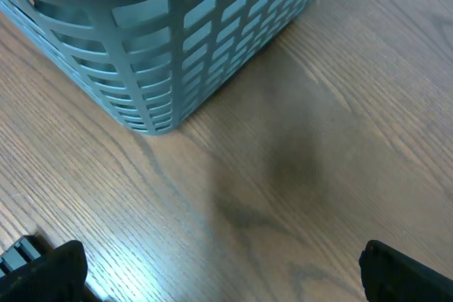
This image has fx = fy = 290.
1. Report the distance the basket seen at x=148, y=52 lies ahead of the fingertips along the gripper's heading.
9.7 centimetres.
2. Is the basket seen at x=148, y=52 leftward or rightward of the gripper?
The answer is left.
